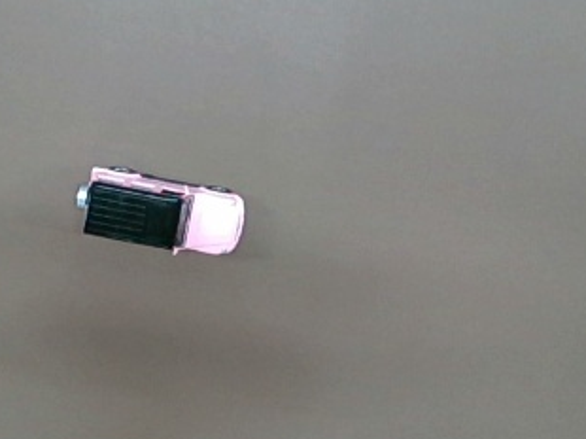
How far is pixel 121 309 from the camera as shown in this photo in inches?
24.34

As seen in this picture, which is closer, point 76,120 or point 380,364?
point 76,120

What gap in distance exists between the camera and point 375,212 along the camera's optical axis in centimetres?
62.0

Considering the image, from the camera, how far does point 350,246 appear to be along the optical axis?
2.048 feet

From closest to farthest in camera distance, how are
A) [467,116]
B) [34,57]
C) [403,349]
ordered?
[34,57] → [467,116] → [403,349]

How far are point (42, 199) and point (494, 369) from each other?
1.365ft

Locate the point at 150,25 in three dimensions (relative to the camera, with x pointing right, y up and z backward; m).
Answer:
(-0.113, 0.153, -0.568)

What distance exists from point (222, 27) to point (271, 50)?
0.043 m

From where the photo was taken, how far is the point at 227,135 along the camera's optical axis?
59.4 cm

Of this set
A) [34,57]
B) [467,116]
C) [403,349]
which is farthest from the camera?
[403,349]

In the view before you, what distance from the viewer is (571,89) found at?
0.612 metres

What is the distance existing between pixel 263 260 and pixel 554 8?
1.012ft

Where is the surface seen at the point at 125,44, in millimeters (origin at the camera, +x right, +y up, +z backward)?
(-133, 139, -569)

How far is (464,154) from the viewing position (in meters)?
0.616

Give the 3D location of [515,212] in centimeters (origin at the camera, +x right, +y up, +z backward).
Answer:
(18.4, 0.6, -63.1)

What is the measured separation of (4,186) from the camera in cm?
58.5

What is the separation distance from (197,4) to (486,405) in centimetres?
42.6

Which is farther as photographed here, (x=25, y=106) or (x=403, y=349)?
(x=403, y=349)

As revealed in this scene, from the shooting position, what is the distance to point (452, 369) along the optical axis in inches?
25.89

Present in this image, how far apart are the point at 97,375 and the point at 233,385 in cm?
11.9

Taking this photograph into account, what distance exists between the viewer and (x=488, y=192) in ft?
2.050

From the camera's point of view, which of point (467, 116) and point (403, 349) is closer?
point (467, 116)

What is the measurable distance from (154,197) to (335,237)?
160 millimetres
